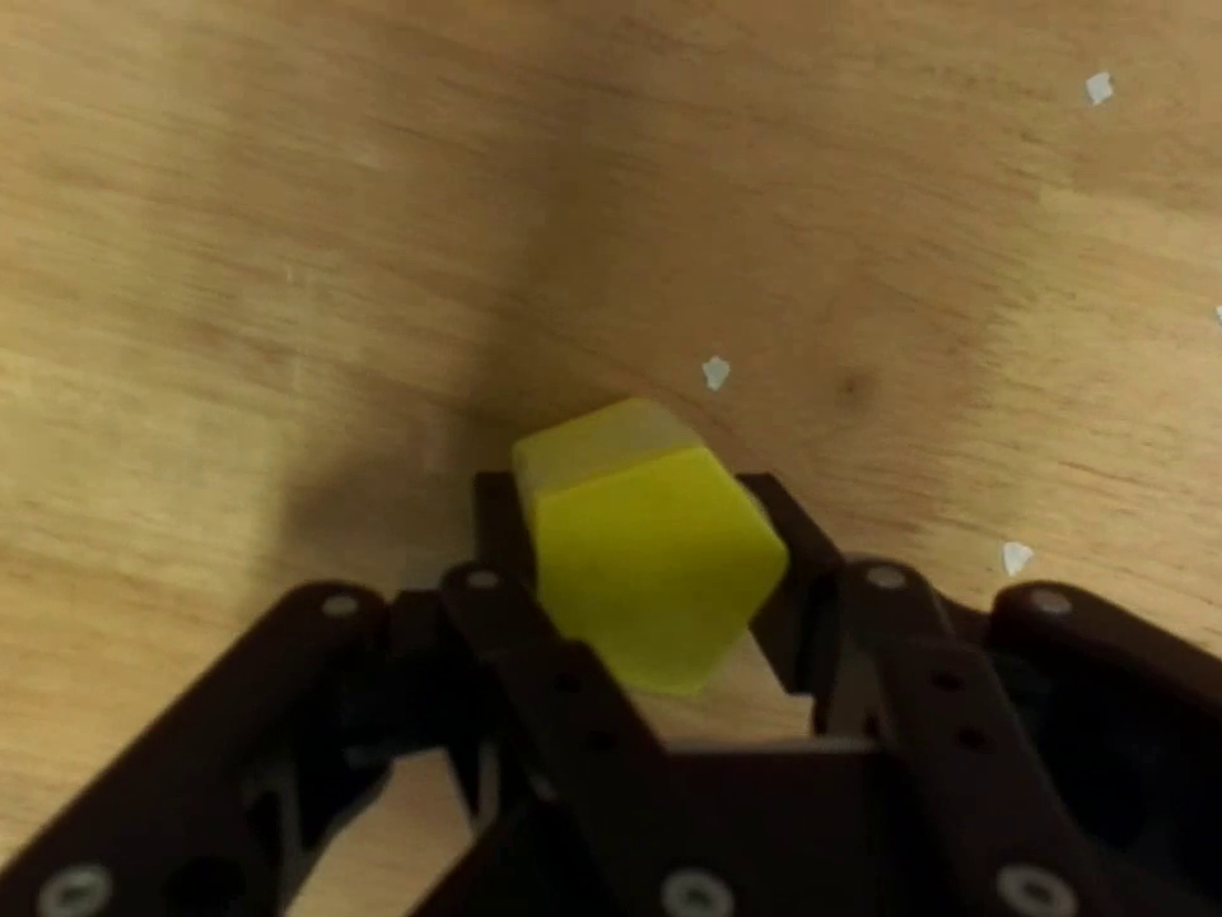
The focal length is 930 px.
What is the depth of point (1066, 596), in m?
0.119
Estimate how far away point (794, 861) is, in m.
0.081
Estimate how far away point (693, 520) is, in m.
0.139
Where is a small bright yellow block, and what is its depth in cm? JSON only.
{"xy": [660, 559], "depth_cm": 14.0}
